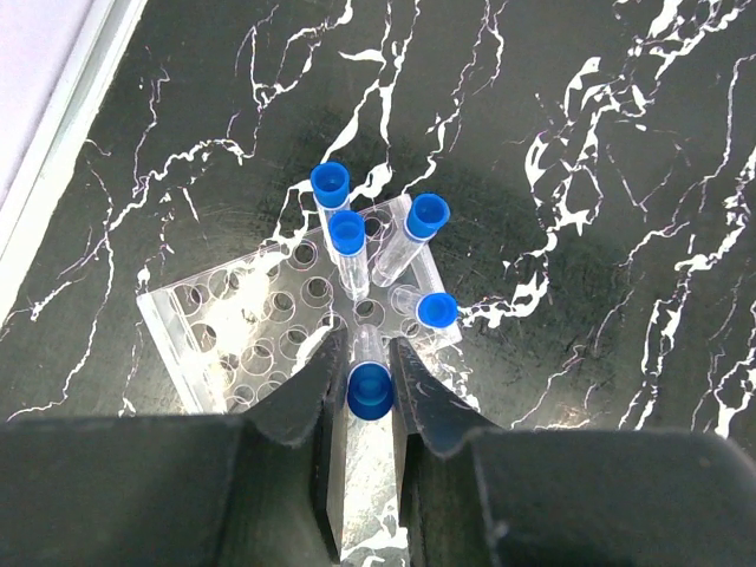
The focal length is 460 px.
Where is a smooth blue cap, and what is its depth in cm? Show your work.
Position in the image: (429, 212)
Endpoints: (408, 232), (442, 198)
Apparent span = sqrt((442 - 408)^2 + (232 - 198)^2) = 48 px
Actual span: about 1.8 cm
Distance from the camera = focal length * actual span / apparent span = 460 * 1.8 / 48 = 17.2 cm
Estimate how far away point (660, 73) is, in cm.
25.6
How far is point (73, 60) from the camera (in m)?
0.221
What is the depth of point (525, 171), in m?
0.253
